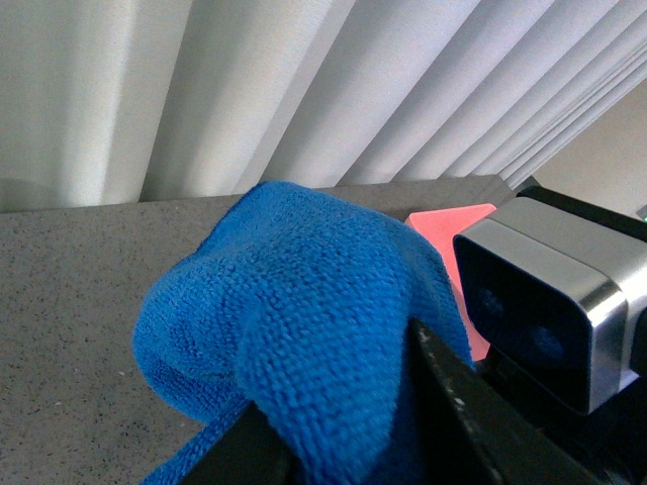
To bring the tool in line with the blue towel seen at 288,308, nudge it left.
